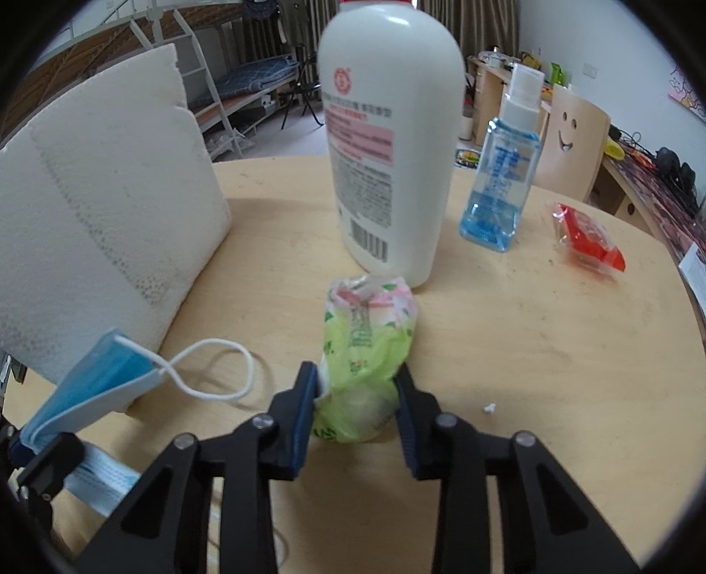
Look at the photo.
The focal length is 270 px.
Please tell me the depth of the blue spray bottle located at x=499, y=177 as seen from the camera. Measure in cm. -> 12.9 cm.
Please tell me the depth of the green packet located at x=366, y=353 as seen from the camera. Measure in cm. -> 10.1 cm.
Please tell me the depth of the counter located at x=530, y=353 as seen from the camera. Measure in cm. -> 12.7 cm.
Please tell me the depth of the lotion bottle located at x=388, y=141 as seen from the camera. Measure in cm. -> 8.3 cm.
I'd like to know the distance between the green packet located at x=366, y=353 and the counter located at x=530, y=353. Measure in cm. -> 9.8 cm.
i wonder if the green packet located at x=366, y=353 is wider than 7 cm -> No.
